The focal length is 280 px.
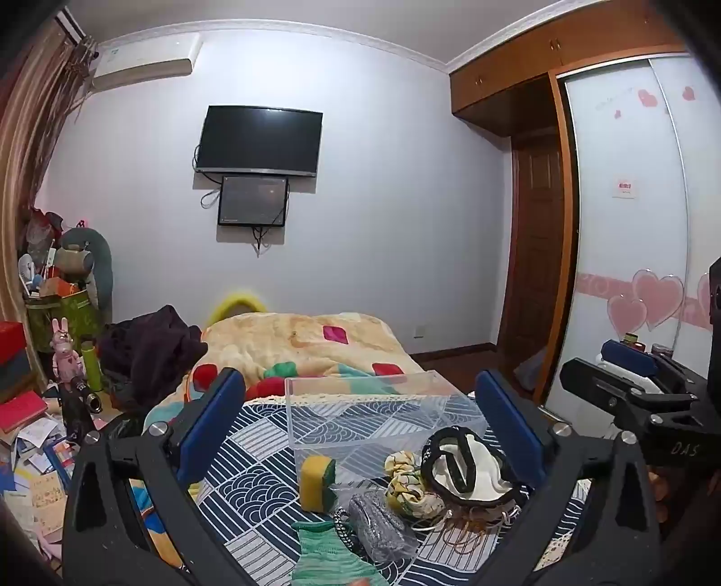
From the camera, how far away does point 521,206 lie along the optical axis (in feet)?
6.581

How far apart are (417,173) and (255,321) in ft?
4.960

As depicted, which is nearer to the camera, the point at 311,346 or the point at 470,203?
the point at 311,346

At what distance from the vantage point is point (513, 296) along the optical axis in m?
2.129

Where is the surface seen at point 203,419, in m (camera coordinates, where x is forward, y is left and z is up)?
(0.074, 0.053, -0.043)

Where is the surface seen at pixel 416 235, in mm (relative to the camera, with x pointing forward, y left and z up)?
(1898, -388, 396)

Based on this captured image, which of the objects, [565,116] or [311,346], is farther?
[565,116]

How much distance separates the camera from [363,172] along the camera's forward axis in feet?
5.504

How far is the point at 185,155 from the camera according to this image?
1.255 metres

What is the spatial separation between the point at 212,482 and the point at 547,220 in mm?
2360

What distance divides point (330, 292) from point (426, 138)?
132.3 cm

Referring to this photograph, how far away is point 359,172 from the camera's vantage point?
166.7 centimetres

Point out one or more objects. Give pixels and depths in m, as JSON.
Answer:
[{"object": "patterned table", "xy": [253, 492], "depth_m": 0.235}]

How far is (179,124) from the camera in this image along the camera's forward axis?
118.8 cm

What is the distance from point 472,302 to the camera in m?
2.211

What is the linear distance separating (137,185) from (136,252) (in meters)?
0.412

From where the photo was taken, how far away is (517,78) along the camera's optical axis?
1.156m

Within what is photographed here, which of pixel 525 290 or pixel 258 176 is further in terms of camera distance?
pixel 525 290
